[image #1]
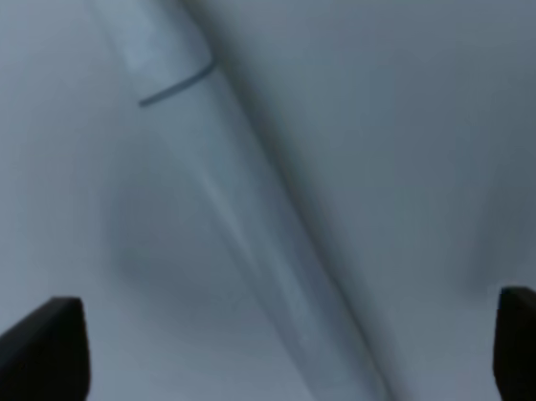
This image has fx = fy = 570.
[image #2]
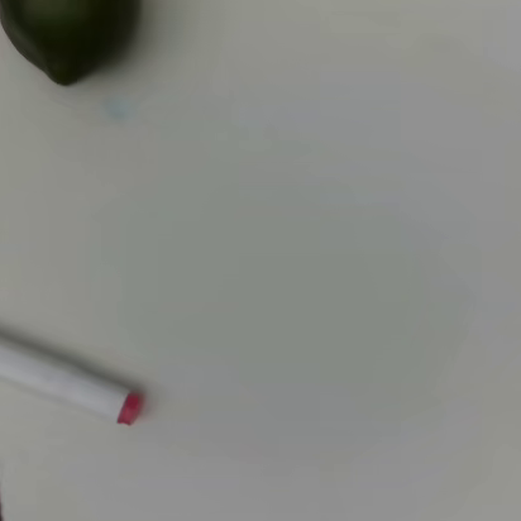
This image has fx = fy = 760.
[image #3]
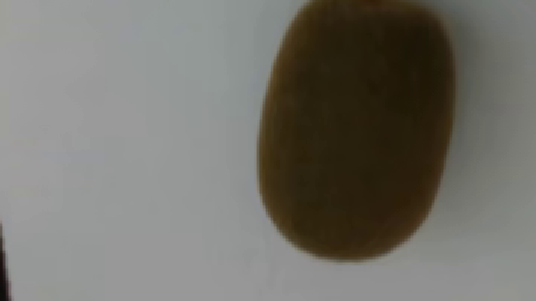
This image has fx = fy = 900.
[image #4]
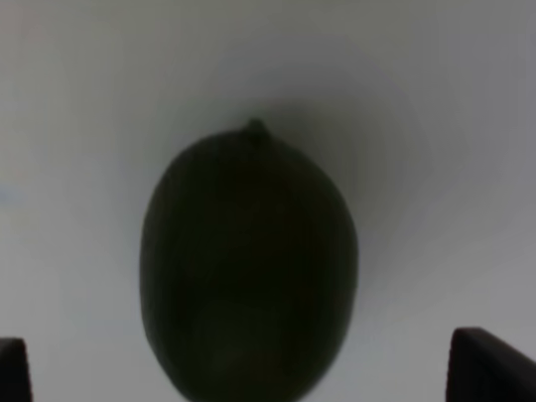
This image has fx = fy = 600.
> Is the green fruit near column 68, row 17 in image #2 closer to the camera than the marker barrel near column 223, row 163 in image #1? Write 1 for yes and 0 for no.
0
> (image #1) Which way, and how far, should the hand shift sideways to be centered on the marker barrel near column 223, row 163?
left 1.4 centimeters
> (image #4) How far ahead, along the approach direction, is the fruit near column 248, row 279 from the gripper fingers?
2.8 centimeters
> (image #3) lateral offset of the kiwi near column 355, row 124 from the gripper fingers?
right 1.2 centimeters
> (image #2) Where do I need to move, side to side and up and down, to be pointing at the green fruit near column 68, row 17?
left 6.3 centimeters / up 5.9 centimeters
